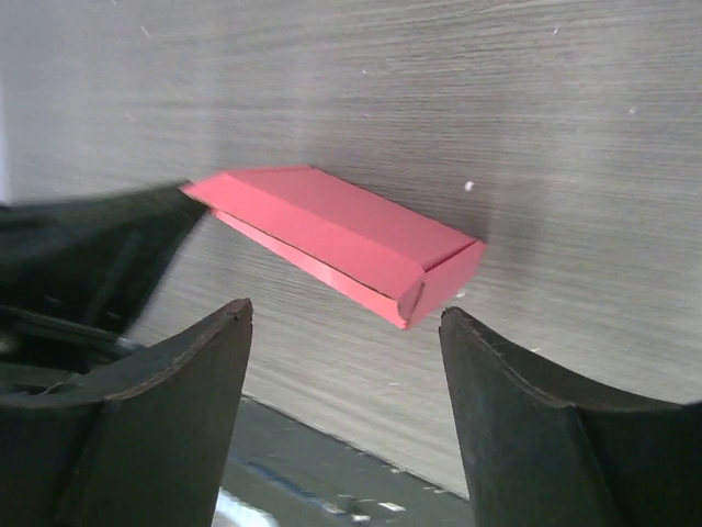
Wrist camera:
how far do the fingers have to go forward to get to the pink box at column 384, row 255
~40 mm
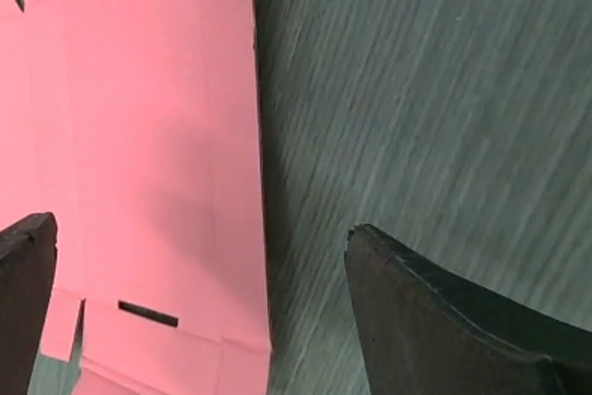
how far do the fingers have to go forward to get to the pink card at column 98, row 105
~84 mm
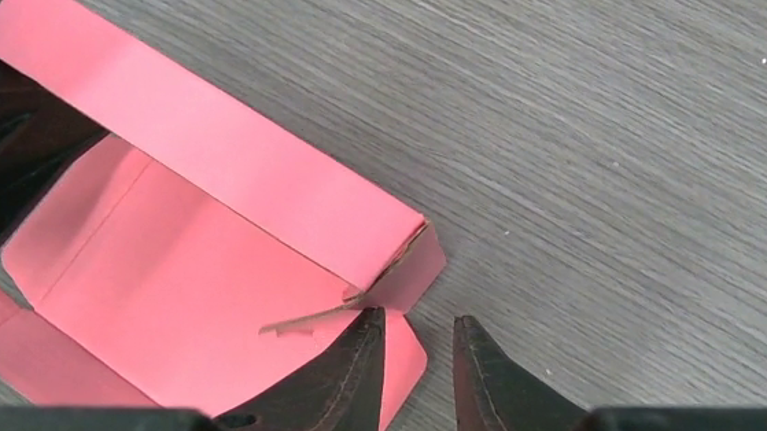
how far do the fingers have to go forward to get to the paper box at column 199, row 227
~59 mm
